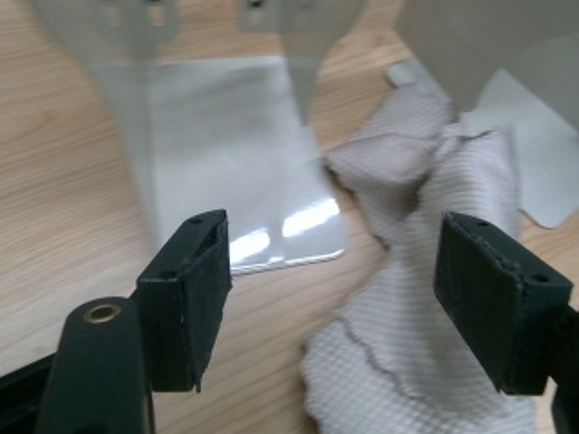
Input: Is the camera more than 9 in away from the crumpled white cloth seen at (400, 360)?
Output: no
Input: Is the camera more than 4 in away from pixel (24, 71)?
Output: yes
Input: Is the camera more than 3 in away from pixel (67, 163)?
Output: yes
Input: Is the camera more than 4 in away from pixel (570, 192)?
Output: yes
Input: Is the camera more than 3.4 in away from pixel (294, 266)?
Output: yes
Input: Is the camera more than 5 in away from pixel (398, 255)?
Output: yes
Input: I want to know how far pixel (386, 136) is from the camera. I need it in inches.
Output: around 8 in
